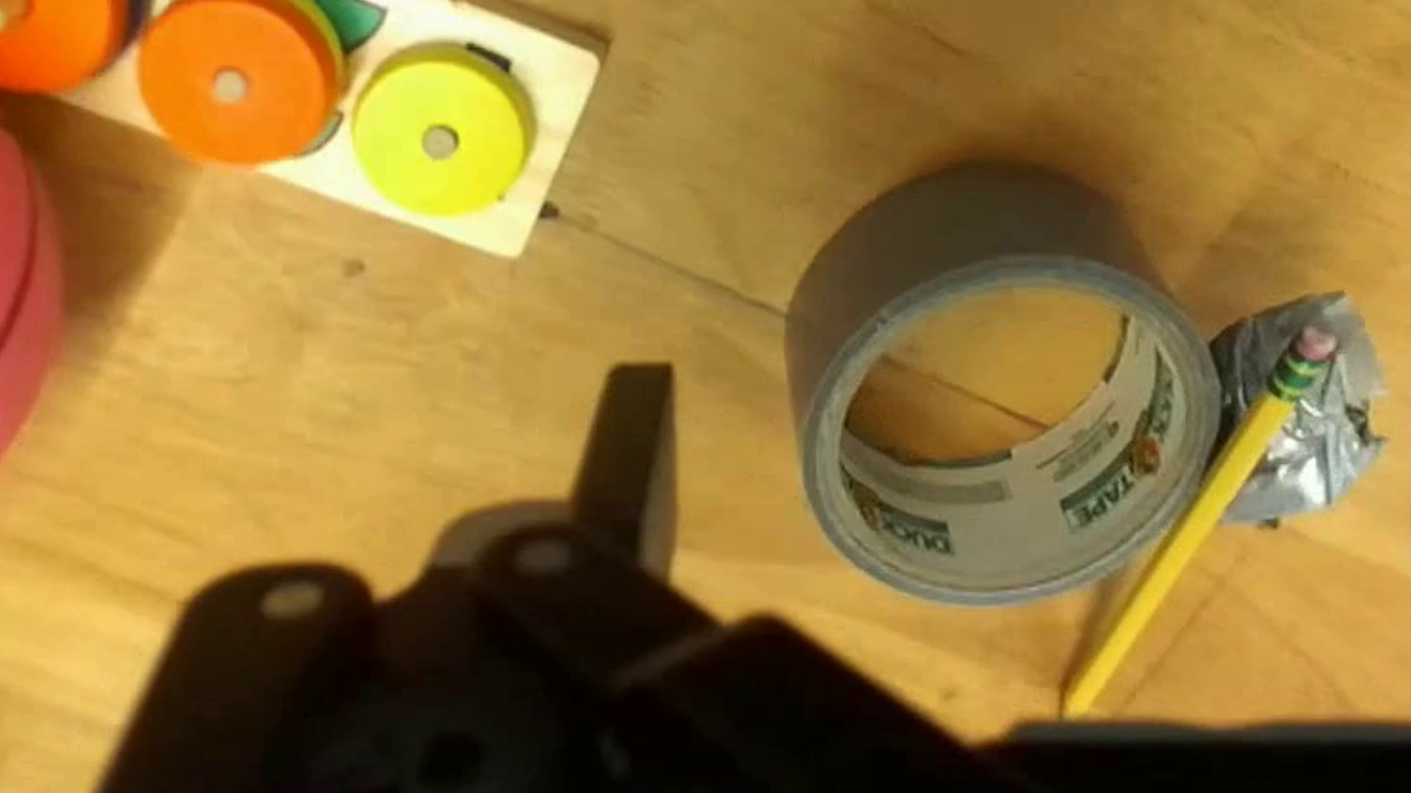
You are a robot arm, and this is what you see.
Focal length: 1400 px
### If the yellow disc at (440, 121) and the grey tape roll were packed in a box in reverse order from how the photo shows them, which side would the grey tape roll be on, left or right?
A: right B: left
B

### If you convert top-origin pixel y to y-up coordinates using y' = height - y, which has the larger y', the yellow disc or the grey tape roll?
A: the grey tape roll B: the yellow disc
B

### Suppose the grey tape roll was accidentally set down in the yellow disc's spot. To return it, should it go right or left in this view?
A: left B: right
B

### A tally swapped the sizes of the two items. Which item, the grey tape roll or the yellow disc, did it record as the small one?
A: the grey tape roll B: the yellow disc
A

